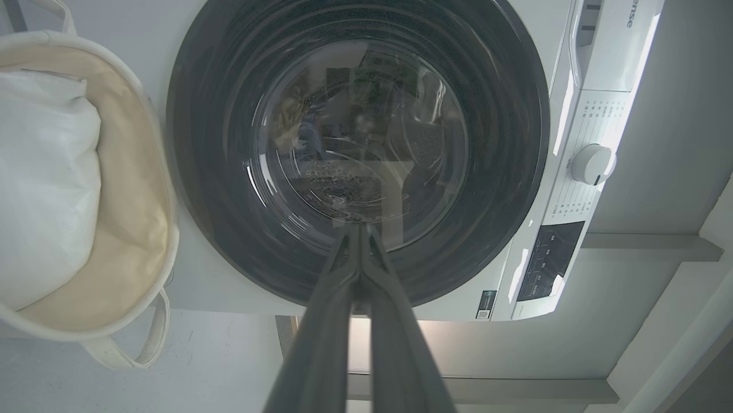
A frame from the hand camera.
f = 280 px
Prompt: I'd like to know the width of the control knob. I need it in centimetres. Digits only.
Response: 5.3

